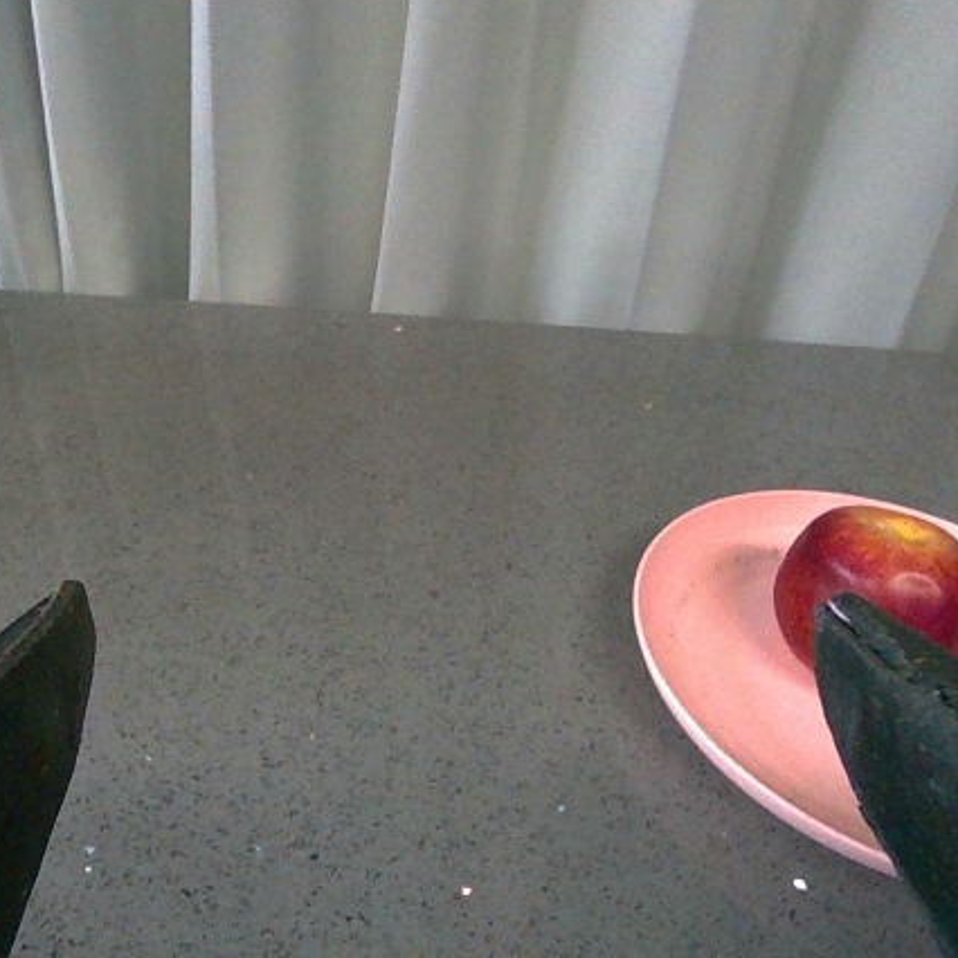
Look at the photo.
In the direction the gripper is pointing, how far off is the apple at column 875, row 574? 0.216 m
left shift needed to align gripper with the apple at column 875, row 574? no
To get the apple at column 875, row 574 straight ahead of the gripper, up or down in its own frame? down
